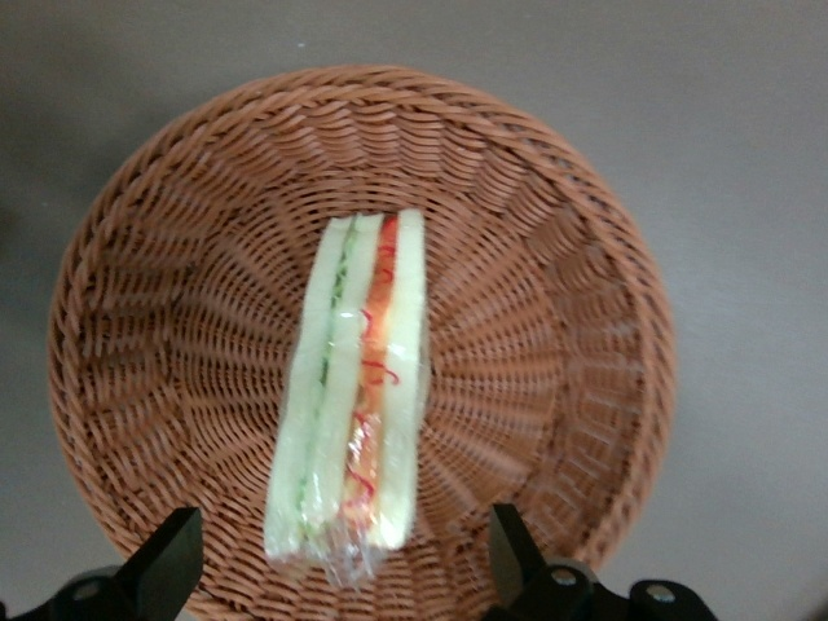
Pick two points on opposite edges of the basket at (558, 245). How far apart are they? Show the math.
Physical span ≈ 28.4 cm
Edge pixels: (48, 343), (673, 343)
Apparent span = 673 - 48 = 625 px
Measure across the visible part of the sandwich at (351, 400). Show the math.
Physical span ≈ 15.2 cm
Edge pixels: (333, 582), (370, 215)
Apparent span = √((370 - 333)² + (582 - 215)²) = 369 px
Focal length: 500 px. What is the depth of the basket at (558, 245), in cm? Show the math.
Distance = focal length · physical span / apparent span = 500 · 28.4 / 625 = 22.7 cm
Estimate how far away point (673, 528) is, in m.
0.305
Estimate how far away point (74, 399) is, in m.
0.234
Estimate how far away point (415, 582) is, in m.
0.278
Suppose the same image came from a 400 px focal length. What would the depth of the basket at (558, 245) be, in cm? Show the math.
Distance = focal length · physical span / apparent span = 400 · 28.4 / 625 = 18.2 cm
